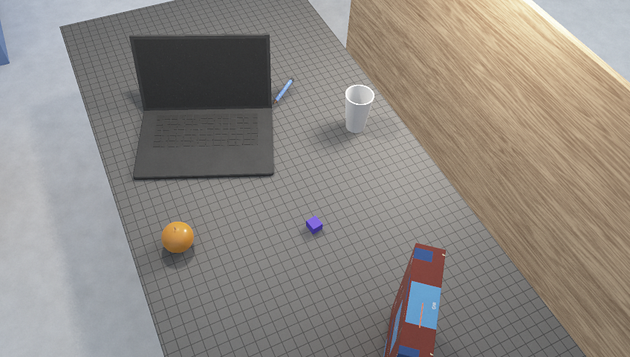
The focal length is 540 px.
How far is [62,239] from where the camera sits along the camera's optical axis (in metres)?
1.983

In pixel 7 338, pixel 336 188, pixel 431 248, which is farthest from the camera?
pixel 7 338

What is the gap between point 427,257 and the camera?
91.2 centimetres

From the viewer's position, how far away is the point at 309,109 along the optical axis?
148.5 centimetres

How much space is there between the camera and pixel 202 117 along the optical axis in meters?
1.433

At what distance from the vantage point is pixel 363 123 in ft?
4.645

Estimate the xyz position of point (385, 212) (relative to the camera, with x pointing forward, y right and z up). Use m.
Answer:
(1.287, 0.167, -0.081)

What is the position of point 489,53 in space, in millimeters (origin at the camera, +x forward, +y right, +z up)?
(1483, 478, 344)

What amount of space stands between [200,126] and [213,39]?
22.9 cm

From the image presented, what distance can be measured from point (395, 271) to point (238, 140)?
20.49 inches

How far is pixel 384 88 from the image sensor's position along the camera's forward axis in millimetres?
2105

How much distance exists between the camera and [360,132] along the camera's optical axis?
1.442 meters

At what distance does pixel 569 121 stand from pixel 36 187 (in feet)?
6.245

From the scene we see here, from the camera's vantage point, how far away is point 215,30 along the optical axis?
1679 millimetres

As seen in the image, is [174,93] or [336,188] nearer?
[336,188]

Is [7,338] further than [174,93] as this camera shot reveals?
Yes

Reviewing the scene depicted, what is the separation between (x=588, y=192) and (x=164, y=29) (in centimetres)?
128.5
